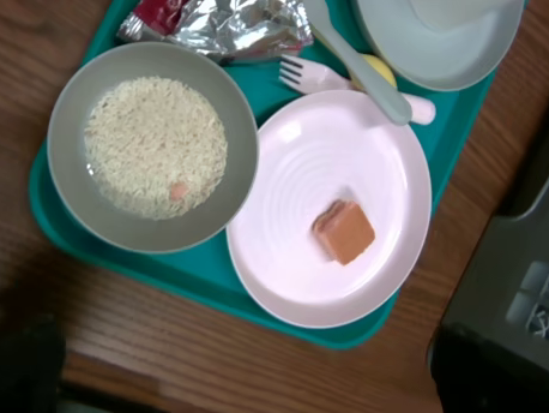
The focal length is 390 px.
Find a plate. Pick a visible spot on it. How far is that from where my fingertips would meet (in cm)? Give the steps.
Where the fingertips would meet: pixel (245, 336), depth ≈ 9.5 cm
Plate: pixel (337, 154), depth ≈ 31.7 cm
Forward = object depth - fingertip depth = 31.7 - 9.5 = 22.2 cm
Right of the fingertips ≈ 7.2 cm
Down from the fingertips ≈ -6.9 cm
Distance = √(forward² + right² + down²) = √(22.2² + 7.2² + (-6.9)²) = 24.3 cm
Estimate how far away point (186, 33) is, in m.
0.231
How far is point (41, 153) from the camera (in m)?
0.231
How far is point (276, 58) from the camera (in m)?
0.282
